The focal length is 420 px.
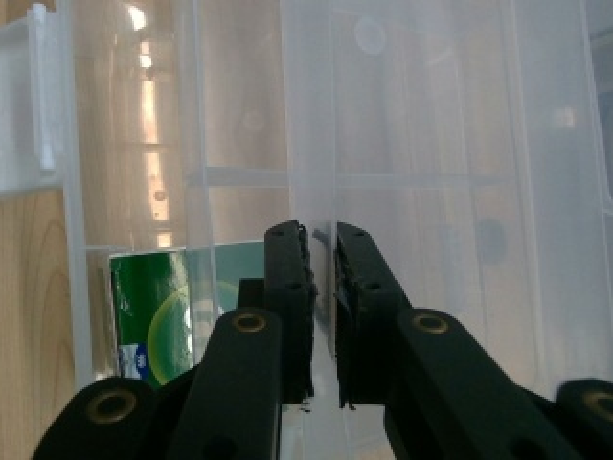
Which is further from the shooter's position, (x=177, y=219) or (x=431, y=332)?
(x=177, y=219)

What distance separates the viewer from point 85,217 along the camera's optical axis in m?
0.234

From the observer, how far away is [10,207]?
21.4 centimetres

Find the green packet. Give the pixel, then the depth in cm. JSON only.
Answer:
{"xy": [161, 313], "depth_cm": 17.7}

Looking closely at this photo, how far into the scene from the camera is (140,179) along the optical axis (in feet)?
0.830

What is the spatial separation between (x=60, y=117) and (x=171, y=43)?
152mm

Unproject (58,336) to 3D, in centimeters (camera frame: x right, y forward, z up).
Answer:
(-13.8, 22.2, -5.9)

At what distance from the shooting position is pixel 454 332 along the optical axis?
0.234 ft

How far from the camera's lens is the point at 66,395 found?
22.2cm

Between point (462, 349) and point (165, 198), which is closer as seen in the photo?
point (462, 349)

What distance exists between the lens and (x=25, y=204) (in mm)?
219

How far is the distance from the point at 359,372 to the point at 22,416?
0.219 m

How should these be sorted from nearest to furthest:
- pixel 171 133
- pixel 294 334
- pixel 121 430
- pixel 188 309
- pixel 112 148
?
pixel 121 430 → pixel 294 334 → pixel 188 309 → pixel 112 148 → pixel 171 133

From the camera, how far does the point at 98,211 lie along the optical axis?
0.781 feet

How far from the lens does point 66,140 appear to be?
0.145m

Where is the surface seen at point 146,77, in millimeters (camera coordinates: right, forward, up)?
(-103, 261, 98)

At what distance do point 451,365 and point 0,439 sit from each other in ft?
0.796

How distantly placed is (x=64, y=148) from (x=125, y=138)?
112 millimetres
